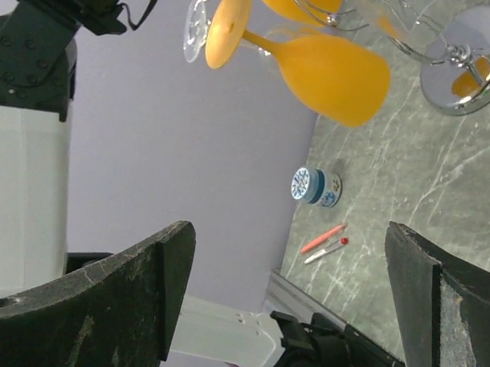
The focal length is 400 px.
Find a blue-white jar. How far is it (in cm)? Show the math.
Pixel: (315, 184)
Edge pixels: (292, 180), (340, 194)
Size in the image = √((340 - 292)² + (194 - 180)²) = 50 px
Actual size ≈ 9.0 cm
Depth = focal length × actual size / size in the image = 400 × 9.0 / 50 = 72.0 cm
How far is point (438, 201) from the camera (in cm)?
53.5
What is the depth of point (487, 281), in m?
0.088
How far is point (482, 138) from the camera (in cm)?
49.9
